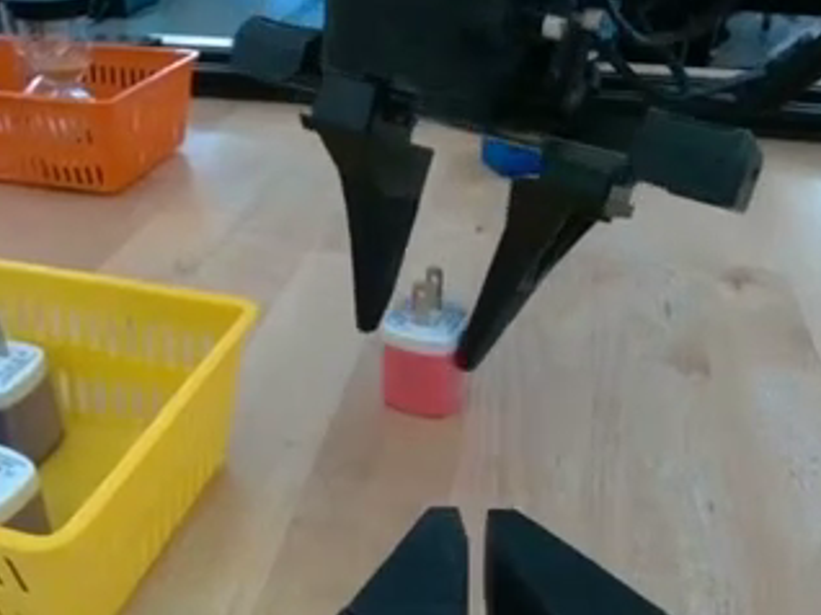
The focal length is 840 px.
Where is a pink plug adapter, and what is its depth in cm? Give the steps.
Location: (422, 326)
Opposite edges: (424, 280), (424, 417)
Span in the image = 417 - 280 = 137 px
True span ~ 5.0 cm
Distance from the camera = focal length * true span / span in the image = 840 * 5.0 / 137 = 30.7 cm
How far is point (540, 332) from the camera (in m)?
0.358
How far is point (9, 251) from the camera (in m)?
0.417
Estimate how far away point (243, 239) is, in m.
0.430
